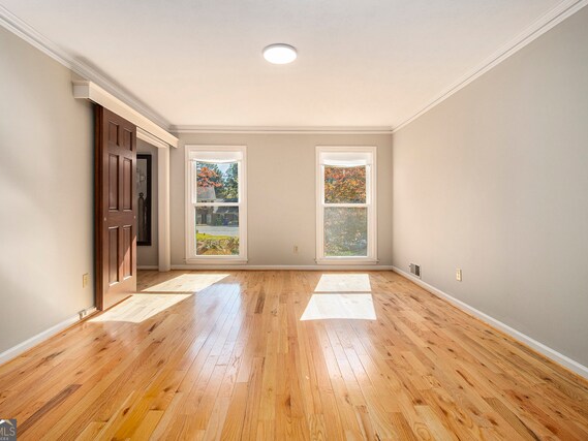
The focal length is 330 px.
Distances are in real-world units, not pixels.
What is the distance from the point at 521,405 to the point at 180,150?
5.33m

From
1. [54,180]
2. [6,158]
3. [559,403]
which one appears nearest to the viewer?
[559,403]

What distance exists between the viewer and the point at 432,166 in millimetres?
4208

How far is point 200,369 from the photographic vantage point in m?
2.13

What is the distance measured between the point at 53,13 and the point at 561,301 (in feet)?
13.6

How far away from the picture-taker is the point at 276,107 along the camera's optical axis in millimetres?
4451

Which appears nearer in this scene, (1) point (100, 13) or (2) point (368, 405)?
(2) point (368, 405)

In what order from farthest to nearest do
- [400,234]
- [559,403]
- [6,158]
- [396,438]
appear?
[400,234] → [6,158] → [559,403] → [396,438]

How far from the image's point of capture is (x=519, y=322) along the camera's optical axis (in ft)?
8.98

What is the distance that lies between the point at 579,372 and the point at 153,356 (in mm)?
2822

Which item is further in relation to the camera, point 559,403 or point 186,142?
point 186,142

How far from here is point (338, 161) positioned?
224 inches

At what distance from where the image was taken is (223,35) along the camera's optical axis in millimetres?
2627

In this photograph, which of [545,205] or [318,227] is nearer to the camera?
[545,205]

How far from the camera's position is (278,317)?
3.18m

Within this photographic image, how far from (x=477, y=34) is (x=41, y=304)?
414 centimetres

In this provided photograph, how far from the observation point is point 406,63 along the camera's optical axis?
3.19m

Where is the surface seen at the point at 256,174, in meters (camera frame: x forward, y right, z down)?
(5.58, -0.64, -0.79)

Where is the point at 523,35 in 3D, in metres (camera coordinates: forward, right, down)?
(2.65, 1.79, -1.45)

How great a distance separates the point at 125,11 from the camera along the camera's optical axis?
2.29 m

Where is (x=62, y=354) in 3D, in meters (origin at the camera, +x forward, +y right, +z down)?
(2.35, -1.71, 0.99)

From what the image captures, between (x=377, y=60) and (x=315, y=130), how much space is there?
2501 mm

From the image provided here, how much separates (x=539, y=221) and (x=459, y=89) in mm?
1769
